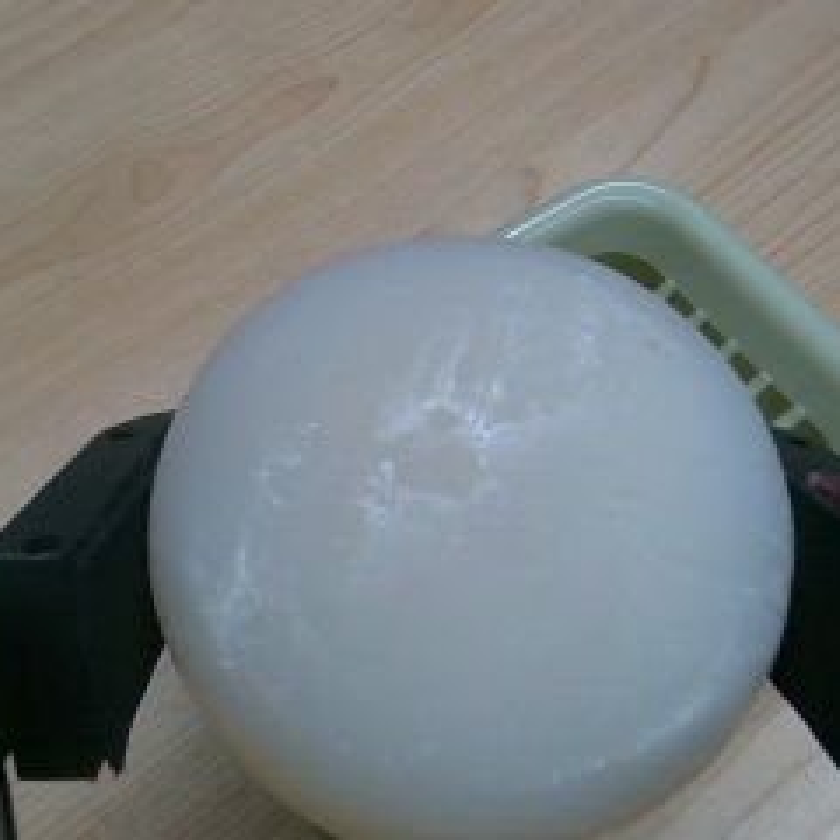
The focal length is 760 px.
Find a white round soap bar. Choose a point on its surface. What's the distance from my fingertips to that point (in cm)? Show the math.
Where the fingertips would meet: at (436, 471), depth ≈ 11.4 cm
White round soap bar: at (470, 533), depth ≈ 6.9 cm
Forward = object depth - fingertip depth = 6.9 - 11.4 = -4.5 cm
Right of the fingertips ≈ -0.1 cm
Down from the fingertips ≈ 0.3 cm
Total distance = √(forward² + right² + down²) = √((-4.5)² + (-0.1)² + 0.3²) = 4.5 cm
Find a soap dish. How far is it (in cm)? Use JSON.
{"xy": [635, 225], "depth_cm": 15.1}
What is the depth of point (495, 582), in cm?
6.8
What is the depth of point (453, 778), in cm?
6.3
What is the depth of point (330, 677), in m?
0.066
